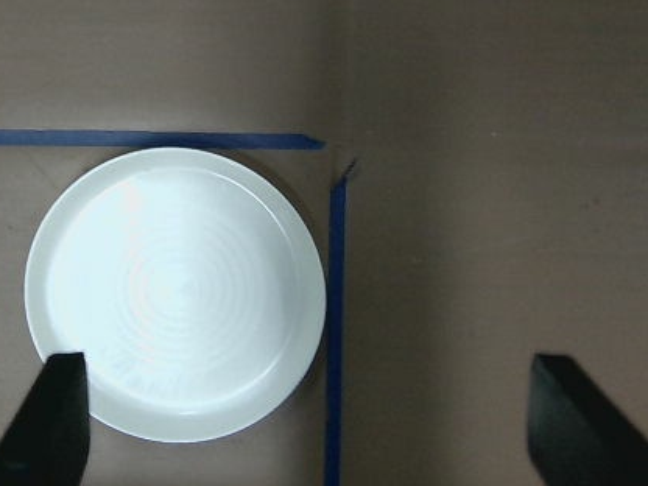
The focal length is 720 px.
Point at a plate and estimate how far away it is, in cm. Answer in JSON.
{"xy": [175, 268], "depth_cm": 45.4}
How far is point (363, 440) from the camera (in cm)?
46.6
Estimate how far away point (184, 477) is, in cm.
47.3
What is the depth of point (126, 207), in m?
0.450
